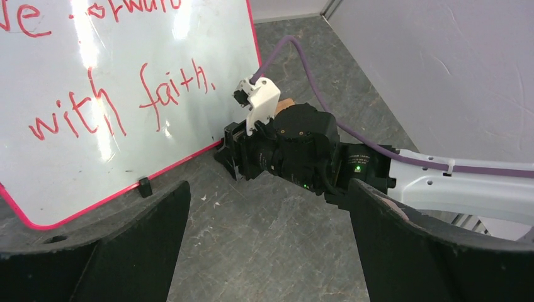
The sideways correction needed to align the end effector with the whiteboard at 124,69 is 0.20 m to the left.
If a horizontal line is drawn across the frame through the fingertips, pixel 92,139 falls above it.
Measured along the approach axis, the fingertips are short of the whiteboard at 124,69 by 0.24 m.
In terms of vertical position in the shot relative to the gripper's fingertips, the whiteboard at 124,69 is further up.
